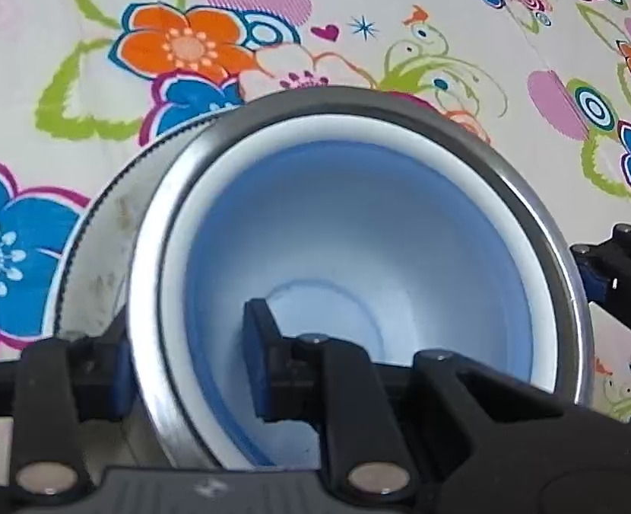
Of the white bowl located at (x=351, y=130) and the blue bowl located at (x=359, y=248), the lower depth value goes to the white bowl.
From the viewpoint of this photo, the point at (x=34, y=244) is 187 mm away.
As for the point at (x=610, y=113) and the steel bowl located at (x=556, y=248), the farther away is the point at (x=610, y=113).
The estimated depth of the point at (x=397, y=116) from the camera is 167 mm.
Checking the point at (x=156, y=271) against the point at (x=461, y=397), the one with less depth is the point at (x=461, y=397).
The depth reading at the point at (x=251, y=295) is 165 mm.
